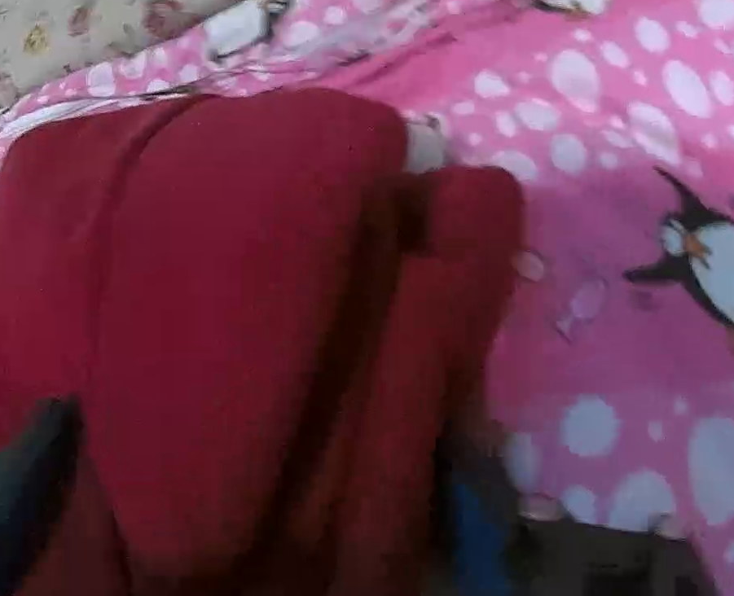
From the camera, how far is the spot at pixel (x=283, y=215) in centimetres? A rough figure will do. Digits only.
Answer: 10
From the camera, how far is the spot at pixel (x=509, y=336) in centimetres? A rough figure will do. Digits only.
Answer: 13
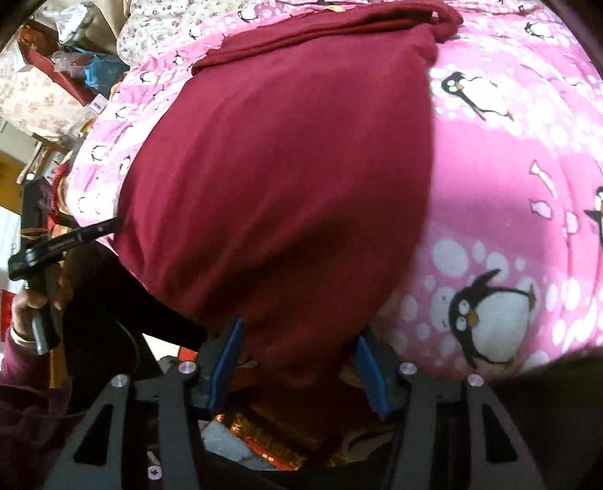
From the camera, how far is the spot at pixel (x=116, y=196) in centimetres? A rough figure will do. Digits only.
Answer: 29
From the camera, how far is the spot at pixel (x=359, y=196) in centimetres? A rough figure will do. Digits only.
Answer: 11
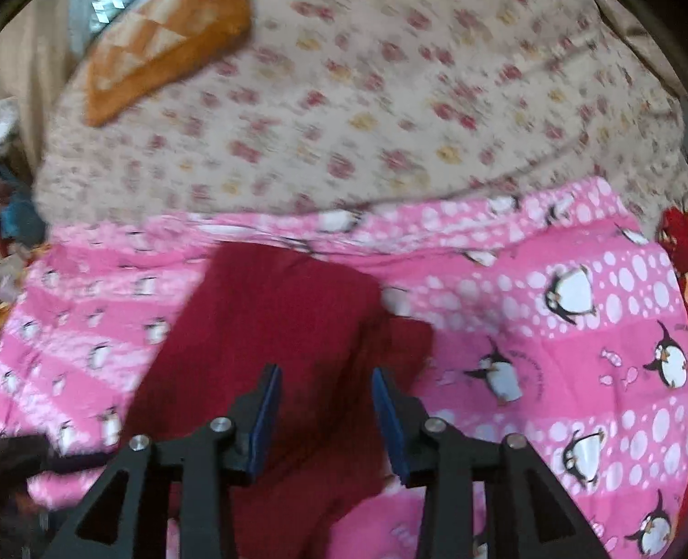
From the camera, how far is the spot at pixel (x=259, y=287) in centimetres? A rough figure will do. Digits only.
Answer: 24
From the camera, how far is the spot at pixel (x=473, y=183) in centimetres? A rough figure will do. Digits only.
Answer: 26
